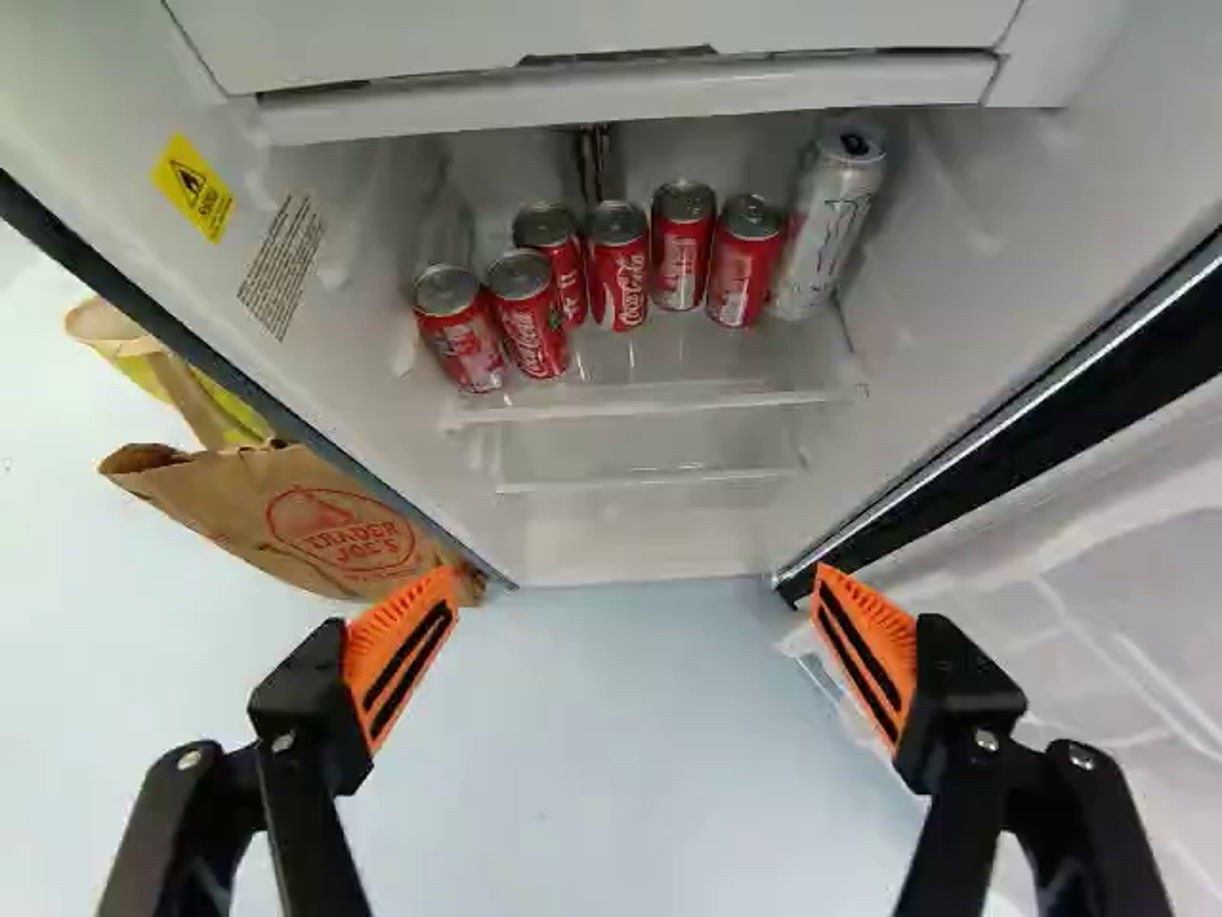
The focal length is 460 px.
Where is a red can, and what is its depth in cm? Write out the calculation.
Position in the image: (520, 277)
Opposite edges: (514, 250), (541, 377)
Apparent size = sqrt((541 - 514)**2 + (377 - 250)**2) = 130 px
True size ~ 10.4 cm
Depth = focal length * true size / apparent size = 460 * 10.4 / 130 = 36.8 cm
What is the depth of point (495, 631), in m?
0.718
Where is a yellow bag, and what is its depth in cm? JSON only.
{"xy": [218, 415], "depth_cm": 75.4}
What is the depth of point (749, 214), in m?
0.371
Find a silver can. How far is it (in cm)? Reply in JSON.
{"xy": [842, 163], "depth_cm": 32.2}
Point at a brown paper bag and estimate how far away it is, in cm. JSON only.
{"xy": [273, 505], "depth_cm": 55.3}
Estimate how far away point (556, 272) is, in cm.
38.5
